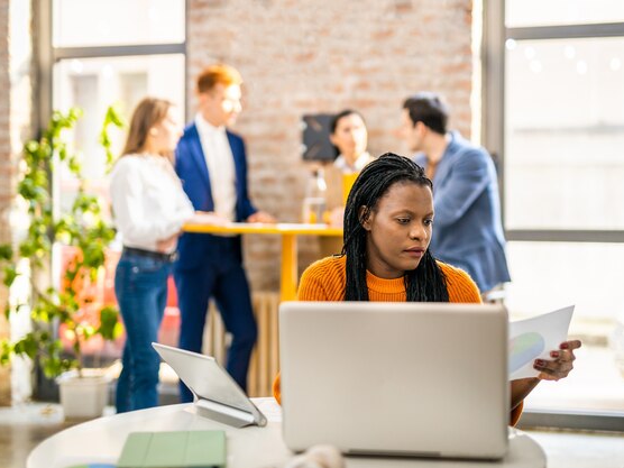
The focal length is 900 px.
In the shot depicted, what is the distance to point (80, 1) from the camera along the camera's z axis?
5.07 m

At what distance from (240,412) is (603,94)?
321 centimetres

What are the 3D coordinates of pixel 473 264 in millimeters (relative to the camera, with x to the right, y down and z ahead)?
(668, 126, 3742)

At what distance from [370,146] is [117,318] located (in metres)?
1.56

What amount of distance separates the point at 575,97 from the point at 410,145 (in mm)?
1073

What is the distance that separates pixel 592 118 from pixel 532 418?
1.52m

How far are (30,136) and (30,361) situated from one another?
4.14 ft

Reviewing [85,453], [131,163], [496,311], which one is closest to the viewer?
[496,311]

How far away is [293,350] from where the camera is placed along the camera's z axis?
56.3 inches

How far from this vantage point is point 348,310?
1.41 m

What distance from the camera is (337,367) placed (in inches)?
55.8

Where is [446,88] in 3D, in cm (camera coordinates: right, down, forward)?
(66, -72, 443)

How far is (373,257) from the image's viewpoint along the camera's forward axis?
2166 mm

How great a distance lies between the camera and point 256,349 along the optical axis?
4.56 metres

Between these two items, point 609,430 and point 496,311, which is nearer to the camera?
point 496,311

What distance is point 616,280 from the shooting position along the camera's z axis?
4.41 m

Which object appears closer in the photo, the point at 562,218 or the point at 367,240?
the point at 367,240

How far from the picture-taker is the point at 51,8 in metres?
5.08

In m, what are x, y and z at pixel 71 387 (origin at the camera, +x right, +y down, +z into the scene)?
(-1.23, 0.79, 4.66)

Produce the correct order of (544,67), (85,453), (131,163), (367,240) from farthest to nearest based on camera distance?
(544,67) > (131,163) > (367,240) > (85,453)

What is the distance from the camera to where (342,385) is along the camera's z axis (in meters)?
1.42

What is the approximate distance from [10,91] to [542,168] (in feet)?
9.32

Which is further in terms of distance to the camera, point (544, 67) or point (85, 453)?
point (544, 67)
